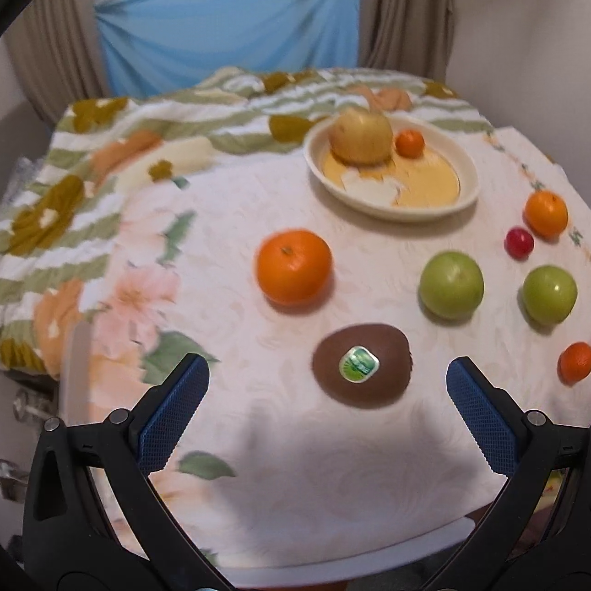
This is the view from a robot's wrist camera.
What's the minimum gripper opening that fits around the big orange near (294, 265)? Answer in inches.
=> approximately 2.2 in
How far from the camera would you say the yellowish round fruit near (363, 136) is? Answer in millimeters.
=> approximately 272 mm
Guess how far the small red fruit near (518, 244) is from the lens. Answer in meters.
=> approximately 0.238 m
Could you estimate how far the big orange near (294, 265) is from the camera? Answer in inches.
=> approximately 7.5 in
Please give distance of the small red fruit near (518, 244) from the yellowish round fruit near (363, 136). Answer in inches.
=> approximately 7.8 in
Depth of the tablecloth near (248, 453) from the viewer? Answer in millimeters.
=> approximately 157 mm
